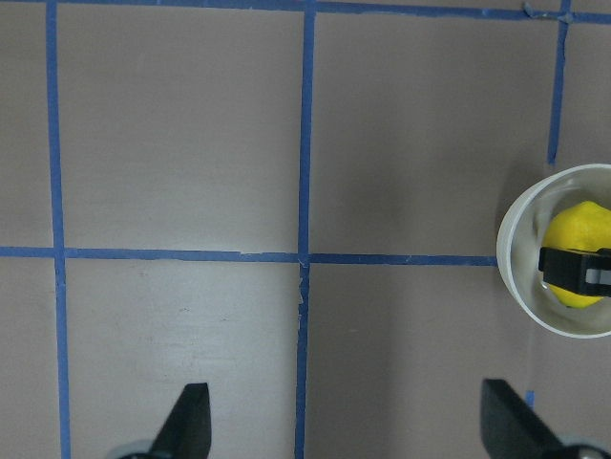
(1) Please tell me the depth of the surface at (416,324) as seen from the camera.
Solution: approx. 0.45 m
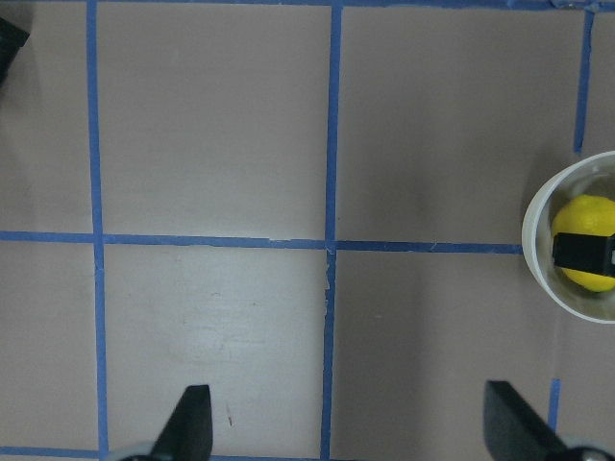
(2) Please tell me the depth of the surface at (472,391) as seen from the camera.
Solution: approx. 0.47 m
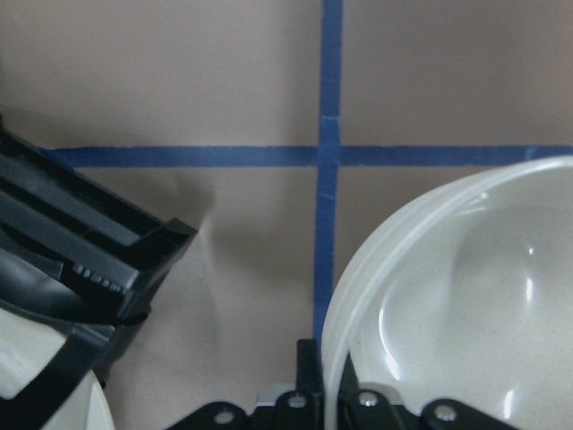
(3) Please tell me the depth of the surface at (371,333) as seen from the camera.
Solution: approx. 0.20 m
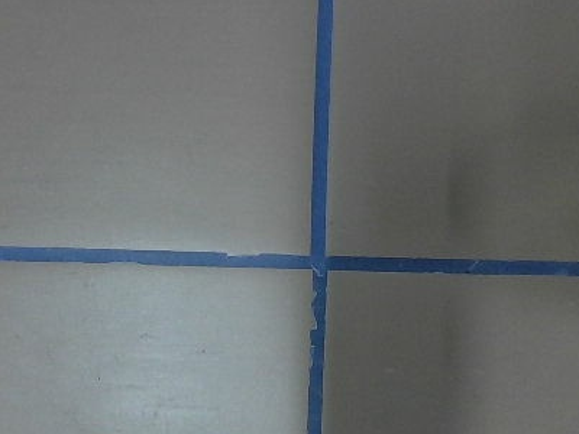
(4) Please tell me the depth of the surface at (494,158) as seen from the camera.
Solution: approx. 0.45 m
